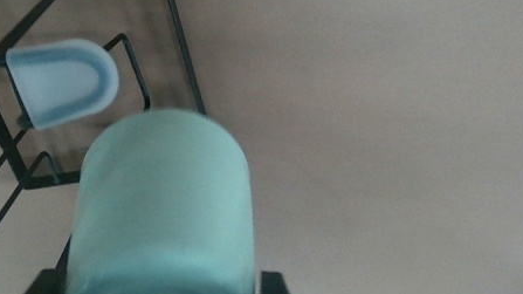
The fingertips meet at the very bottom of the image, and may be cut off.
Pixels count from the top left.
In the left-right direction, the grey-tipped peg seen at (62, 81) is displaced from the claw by 0.021 meters to the left.
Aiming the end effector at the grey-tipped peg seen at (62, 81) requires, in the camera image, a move up.
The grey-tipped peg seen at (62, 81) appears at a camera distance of 0.109 meters.
